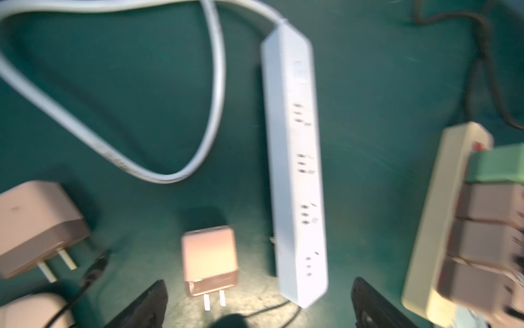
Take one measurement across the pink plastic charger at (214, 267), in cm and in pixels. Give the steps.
Real size ≈ 4.1 cm
Edges: (183, 271), (238, 265)
Size in the image = sqrt((238 - 183)^2 + (271 - 265)^2) = 55 px
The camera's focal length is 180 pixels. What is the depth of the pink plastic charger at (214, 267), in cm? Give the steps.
Distance from the camera = focal length * real size / size in the image = 180 * 4.1 / 55 = 13.4 cm
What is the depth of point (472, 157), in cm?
22.7
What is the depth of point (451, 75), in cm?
27.4
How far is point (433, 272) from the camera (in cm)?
21.3
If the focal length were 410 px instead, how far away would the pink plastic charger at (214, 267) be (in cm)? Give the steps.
Distance from the camera = focal length * real size / size in the image = 410 * 4.1 / 55 = 30.6 cm
